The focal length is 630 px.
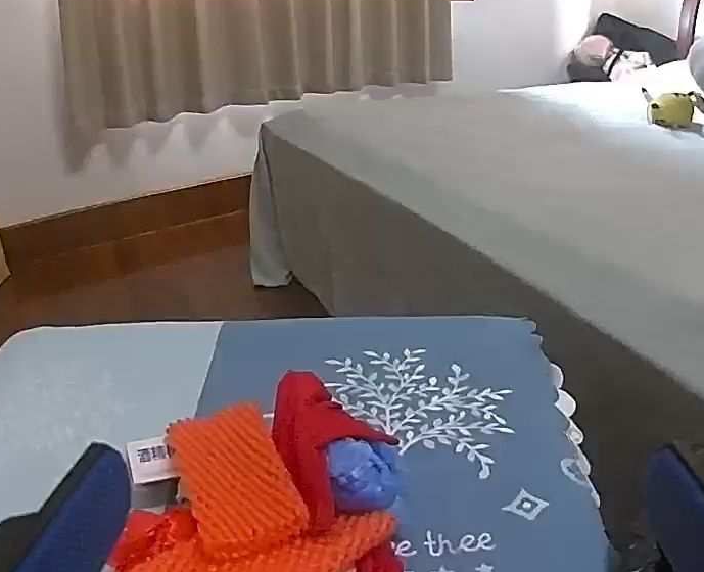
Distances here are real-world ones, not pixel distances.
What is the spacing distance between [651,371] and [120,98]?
1.891 m

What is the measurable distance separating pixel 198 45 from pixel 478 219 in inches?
55.72

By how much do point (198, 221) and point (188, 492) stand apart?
209.6cm

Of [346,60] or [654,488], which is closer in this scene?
[654,488]

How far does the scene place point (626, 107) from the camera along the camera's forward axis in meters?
1.870

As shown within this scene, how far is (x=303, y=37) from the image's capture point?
219.4cm

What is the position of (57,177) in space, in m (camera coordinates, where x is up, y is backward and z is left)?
(0.389, -2.078, 1.070)

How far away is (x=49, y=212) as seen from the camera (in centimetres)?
211.9

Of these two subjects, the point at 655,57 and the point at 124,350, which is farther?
the point at 655,57

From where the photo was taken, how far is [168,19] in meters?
1.964

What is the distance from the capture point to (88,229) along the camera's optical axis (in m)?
2.181

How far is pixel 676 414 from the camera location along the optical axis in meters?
0.654

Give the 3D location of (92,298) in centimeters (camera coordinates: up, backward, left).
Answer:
(-4.2, -191.6, 84.2)

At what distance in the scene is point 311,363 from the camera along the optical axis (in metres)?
0.598

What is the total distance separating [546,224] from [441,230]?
183 millimetres

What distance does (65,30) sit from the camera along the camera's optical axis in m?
1.796

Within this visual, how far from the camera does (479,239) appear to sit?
3.347 feet

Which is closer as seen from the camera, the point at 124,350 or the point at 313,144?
the point at 124,350

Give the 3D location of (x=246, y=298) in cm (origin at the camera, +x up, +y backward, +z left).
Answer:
(-3.8, -186.4, 31.5)

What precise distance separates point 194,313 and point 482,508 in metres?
1.487

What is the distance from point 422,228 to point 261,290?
0.878 metres

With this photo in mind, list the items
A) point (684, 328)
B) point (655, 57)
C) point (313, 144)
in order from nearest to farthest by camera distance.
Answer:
point (684, 328) < point (313, 144) < point (655, 57)

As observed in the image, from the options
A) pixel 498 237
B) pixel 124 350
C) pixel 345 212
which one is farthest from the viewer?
pixel 345 212
